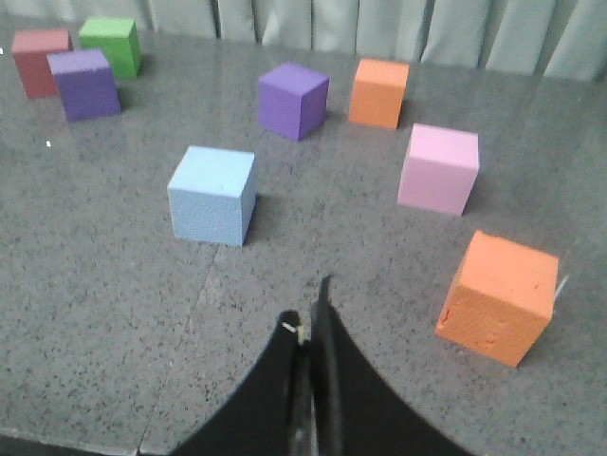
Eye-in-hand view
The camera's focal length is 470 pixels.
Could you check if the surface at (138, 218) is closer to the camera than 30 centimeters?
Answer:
nope
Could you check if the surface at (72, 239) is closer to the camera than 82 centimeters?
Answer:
yep
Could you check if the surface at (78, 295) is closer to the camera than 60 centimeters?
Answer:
yep
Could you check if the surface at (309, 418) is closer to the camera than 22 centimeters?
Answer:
yep
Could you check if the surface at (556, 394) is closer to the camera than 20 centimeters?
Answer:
nope
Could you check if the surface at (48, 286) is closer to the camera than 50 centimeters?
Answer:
yep
